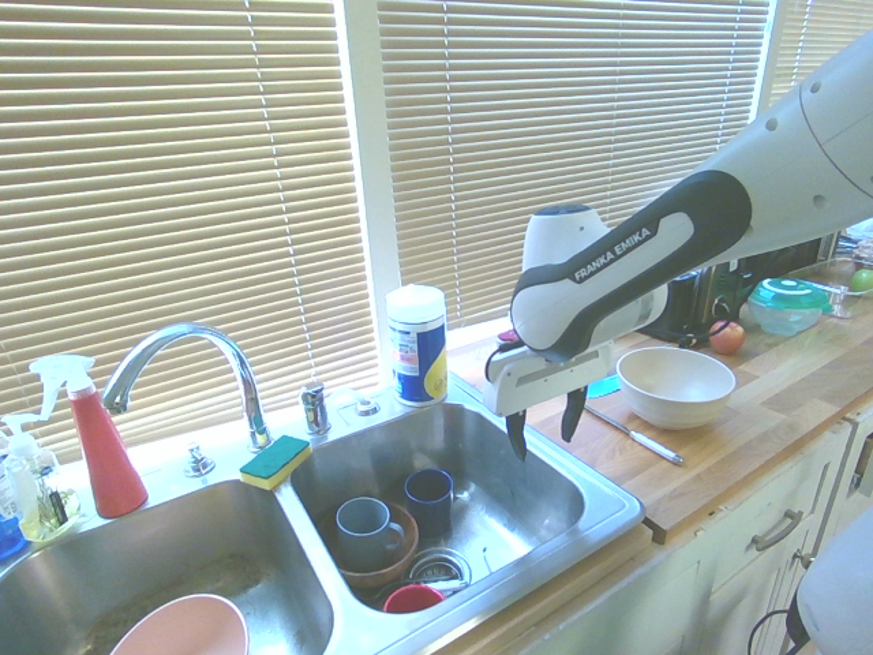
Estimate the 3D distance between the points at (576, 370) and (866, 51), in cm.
45.9
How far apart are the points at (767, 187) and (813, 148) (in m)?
0.035
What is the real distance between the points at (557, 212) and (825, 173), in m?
0.282
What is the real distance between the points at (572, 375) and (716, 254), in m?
0.340
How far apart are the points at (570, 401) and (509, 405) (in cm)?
12.6
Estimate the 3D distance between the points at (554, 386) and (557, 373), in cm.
2.0
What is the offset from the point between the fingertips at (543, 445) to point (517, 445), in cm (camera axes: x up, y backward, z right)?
0.8, 3.6, -4.3
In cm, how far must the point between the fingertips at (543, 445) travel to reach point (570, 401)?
7.6
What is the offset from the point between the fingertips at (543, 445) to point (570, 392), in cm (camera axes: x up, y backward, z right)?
7.9, 1.9, 3.5
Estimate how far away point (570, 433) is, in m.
0.786
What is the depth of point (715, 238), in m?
0.397
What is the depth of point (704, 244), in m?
0.403
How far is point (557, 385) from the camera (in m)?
0.719
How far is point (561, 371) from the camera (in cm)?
71.4
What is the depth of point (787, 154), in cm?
37.2
